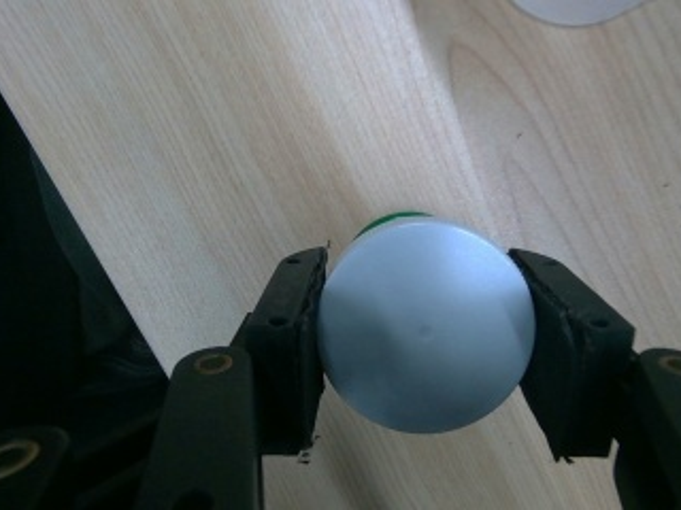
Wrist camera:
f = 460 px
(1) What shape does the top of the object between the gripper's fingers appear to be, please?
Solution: Round, like a circle
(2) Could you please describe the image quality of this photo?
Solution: The photo is a little soft and grainy, though the main objects are still clear.
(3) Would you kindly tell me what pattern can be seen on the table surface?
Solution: A pale wood grain
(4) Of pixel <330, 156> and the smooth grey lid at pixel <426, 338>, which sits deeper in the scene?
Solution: pixel <330, 156>
